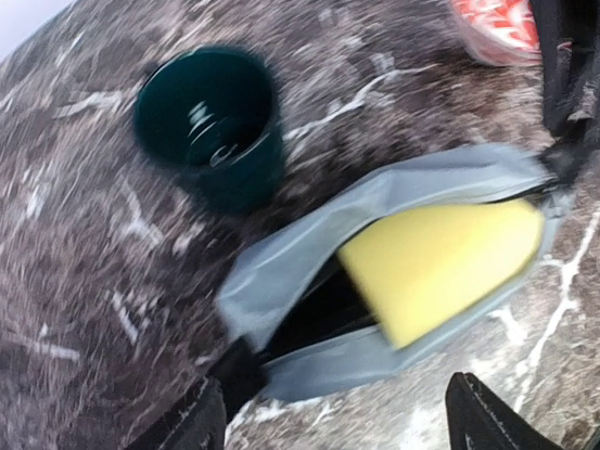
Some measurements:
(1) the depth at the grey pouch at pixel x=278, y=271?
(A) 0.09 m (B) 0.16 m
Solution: (B) 0.16 m
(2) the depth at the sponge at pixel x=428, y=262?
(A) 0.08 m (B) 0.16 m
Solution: (B) 0.16 m
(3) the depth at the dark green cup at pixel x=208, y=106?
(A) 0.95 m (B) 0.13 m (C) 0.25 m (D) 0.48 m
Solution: (C) 0.25 m
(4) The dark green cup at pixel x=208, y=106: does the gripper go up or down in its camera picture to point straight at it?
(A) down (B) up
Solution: (B) up
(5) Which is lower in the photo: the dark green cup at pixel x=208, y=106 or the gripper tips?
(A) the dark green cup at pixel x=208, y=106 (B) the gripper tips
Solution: (B) the gripper tips
